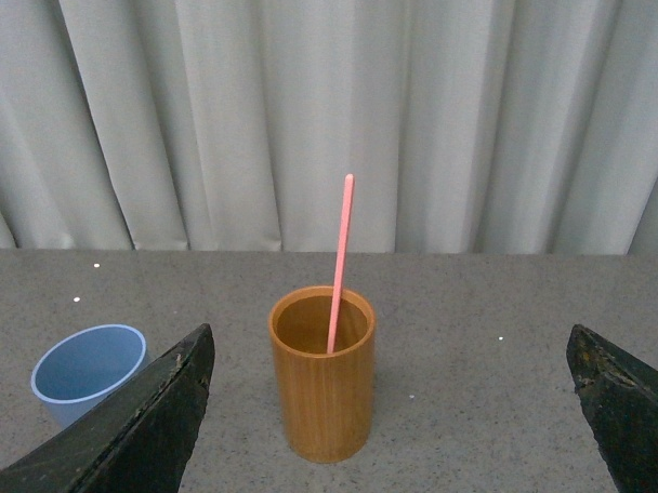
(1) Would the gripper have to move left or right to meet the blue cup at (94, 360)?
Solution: left
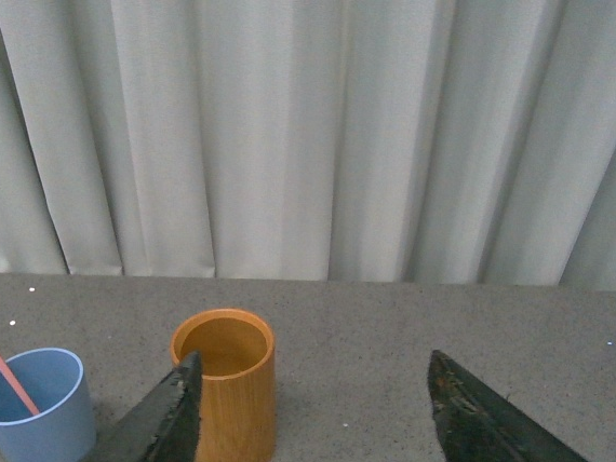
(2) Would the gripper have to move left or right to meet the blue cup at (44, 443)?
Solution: left
